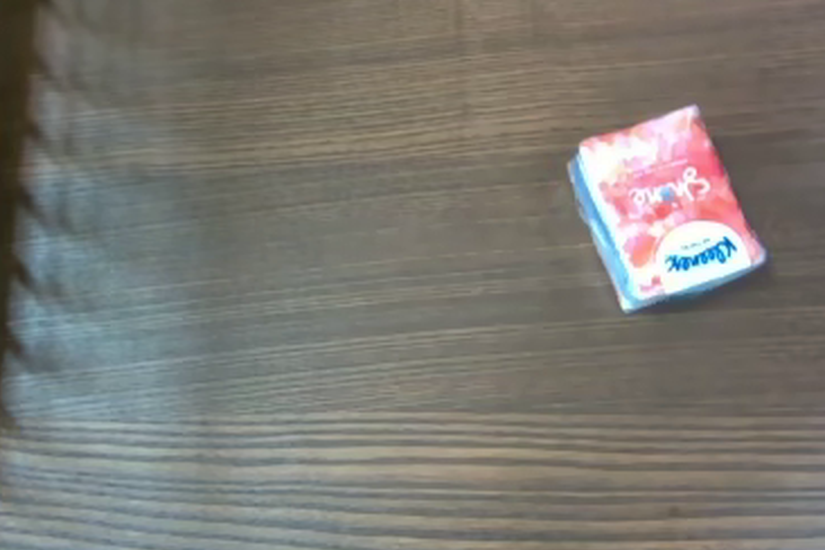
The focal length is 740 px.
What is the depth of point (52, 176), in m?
0.37
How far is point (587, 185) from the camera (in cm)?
30.9
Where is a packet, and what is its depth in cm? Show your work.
Location: (679, 246)
Opposite edges: (627, 129), (699, 292)
Apparent span = √((699 − 627)² + (292 − 129)²) = 178 px
True span ≈ 7.4 cm
Distance = focal length × true span / apparent span = 740 × 7.4 / 178 = 30.8 cm
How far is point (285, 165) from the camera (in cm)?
35.5
